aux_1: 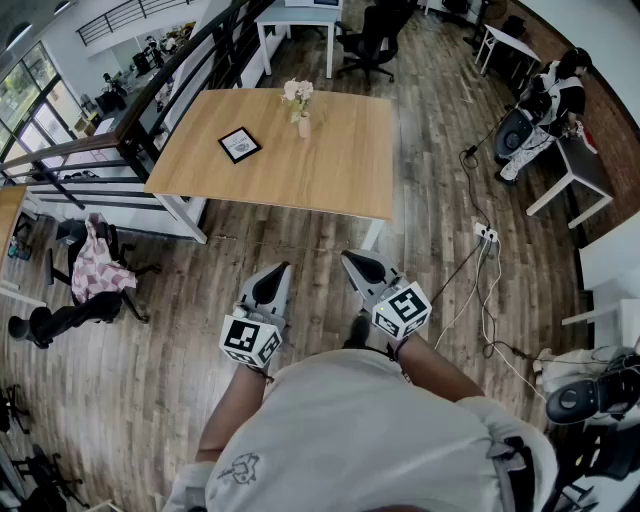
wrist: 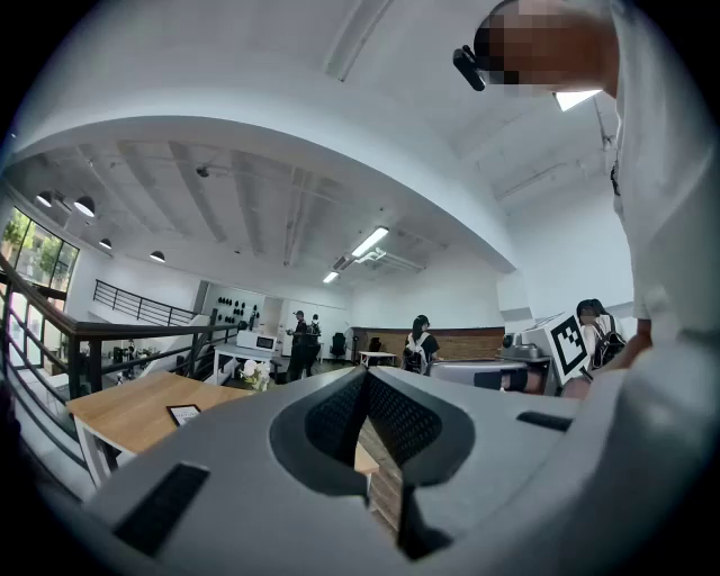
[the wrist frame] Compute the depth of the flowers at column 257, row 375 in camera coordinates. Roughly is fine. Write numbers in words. Sixty-seven centimetres
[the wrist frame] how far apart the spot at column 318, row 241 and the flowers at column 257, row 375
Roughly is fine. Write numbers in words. Three hundred ninety-eight centimetres
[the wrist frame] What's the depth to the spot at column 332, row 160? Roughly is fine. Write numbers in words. Eighty-one centimetres
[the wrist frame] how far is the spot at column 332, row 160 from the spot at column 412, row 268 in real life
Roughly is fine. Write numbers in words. Three hundred twenty-four centimetres
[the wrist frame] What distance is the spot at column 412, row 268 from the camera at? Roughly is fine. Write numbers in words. Three hundred seventy-six centimetres
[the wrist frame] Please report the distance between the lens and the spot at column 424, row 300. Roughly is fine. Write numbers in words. Three hundred fifty-two centimetres
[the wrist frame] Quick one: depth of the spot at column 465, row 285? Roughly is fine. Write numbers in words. Two hundred seventy centimetres
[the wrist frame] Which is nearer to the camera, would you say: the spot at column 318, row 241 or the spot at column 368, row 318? The spot at column 318, row 241
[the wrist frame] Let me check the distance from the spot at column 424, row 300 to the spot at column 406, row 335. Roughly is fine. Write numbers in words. Ninety-seven centimetres
